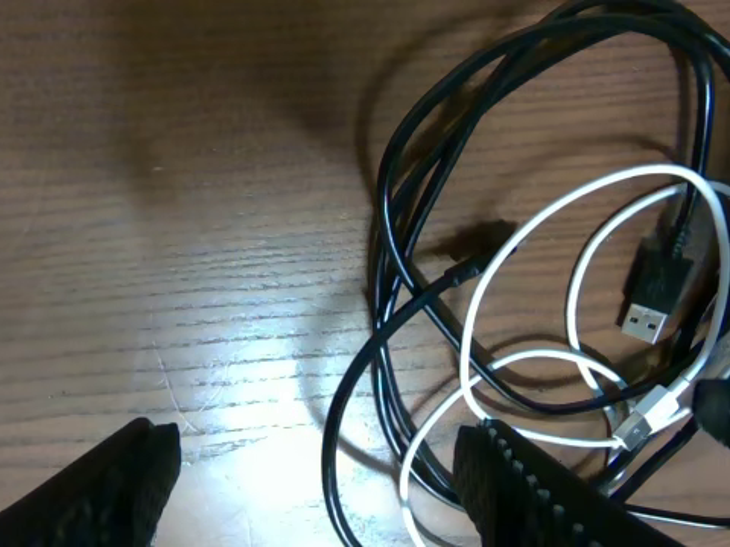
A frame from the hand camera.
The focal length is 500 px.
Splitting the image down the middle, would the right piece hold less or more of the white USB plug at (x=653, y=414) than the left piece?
More
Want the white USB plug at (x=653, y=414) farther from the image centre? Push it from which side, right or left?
Left
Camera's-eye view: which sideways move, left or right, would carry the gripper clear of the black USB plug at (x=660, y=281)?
Left
